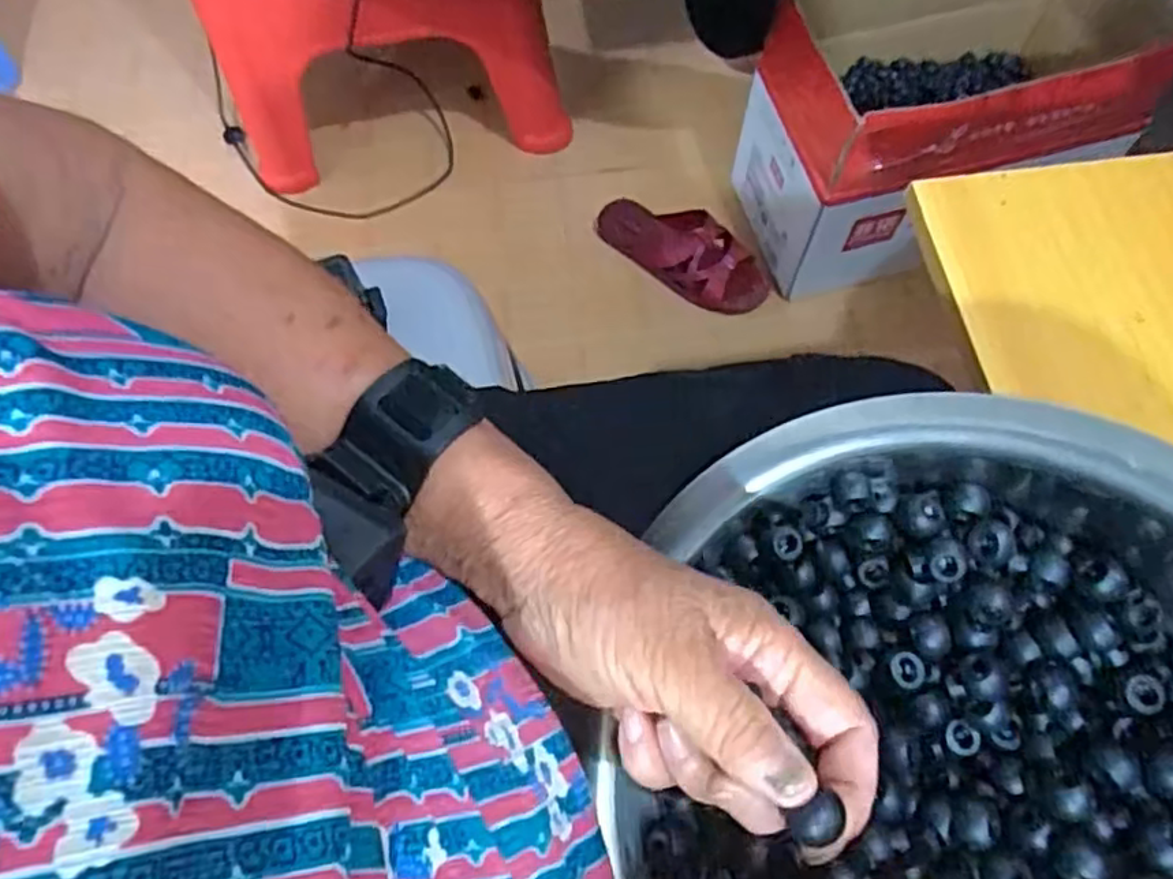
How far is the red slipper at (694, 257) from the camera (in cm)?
100.0
